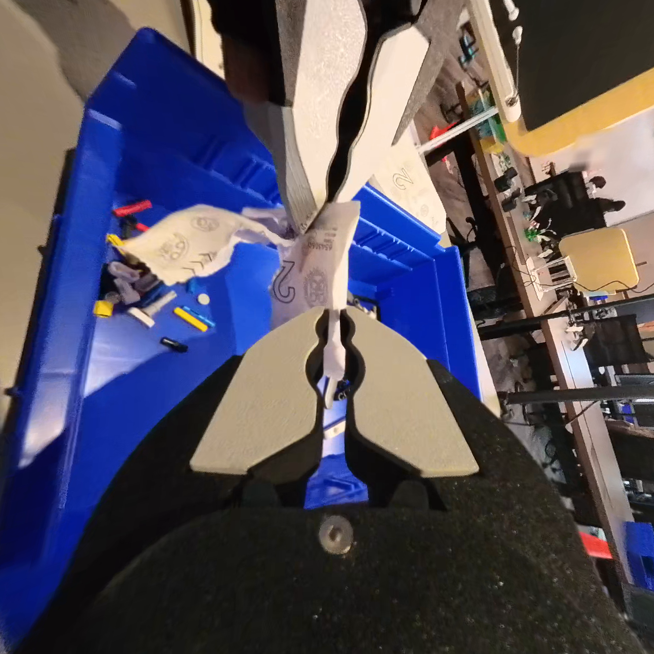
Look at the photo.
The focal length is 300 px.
### I'd like the distance from the camera to the bin floor at column 53, row 359.
about 12.2 centimeters

### Let me know the depth of the bag at column 319, row 270.
about 14.6 centimeters

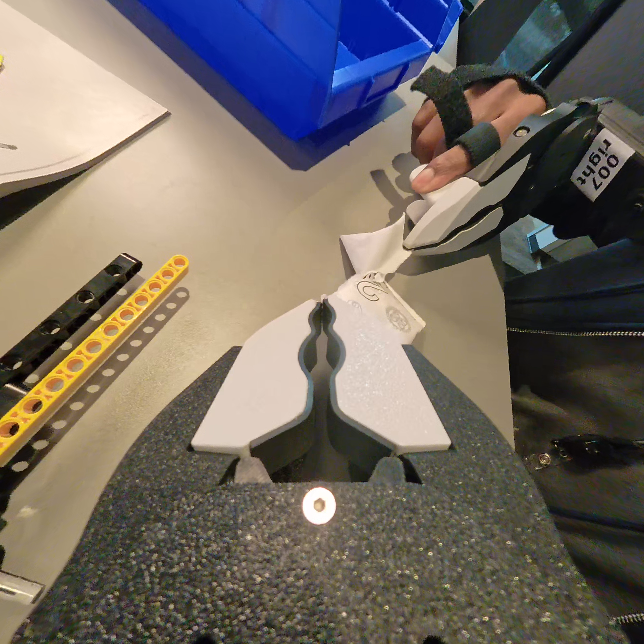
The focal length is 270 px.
### I'd like the distance from the camera to the point at column 643, row 225.
about 17.5 centimeters

### Let me know the depth of the point at column 263, row 398.
about 7.6 centimeters

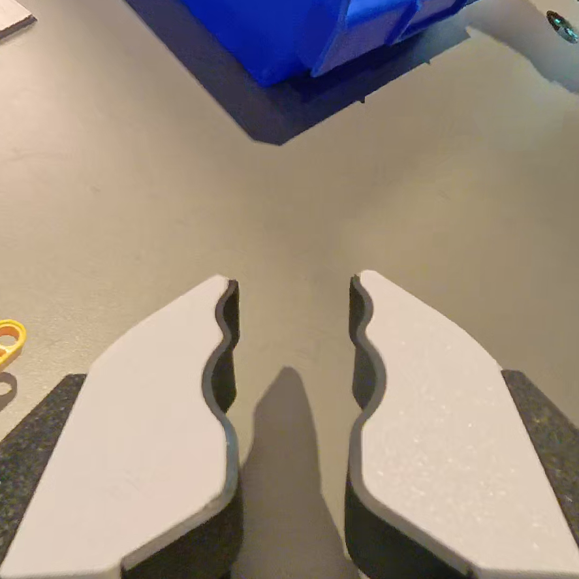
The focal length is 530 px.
### I'd like the distance from the camera to the point at column 521, row 491.
about 7.0 centimeters

### Let me know the depth of the table at column 145, row 168.
about 18.8 centimeters

